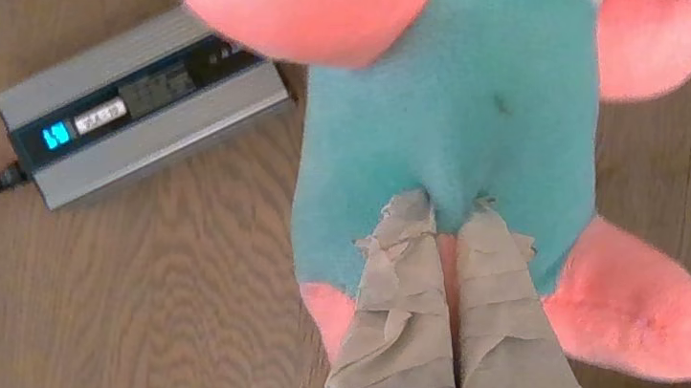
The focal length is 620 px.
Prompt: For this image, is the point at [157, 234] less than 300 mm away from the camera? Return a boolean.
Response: false

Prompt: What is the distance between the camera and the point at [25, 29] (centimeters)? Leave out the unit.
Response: 57.3

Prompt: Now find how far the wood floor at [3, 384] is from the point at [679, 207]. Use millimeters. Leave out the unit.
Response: 648

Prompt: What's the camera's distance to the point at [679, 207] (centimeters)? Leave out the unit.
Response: 55.6

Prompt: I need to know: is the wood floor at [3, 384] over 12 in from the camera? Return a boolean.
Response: true

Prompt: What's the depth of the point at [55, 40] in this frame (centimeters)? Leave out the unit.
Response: 57.2

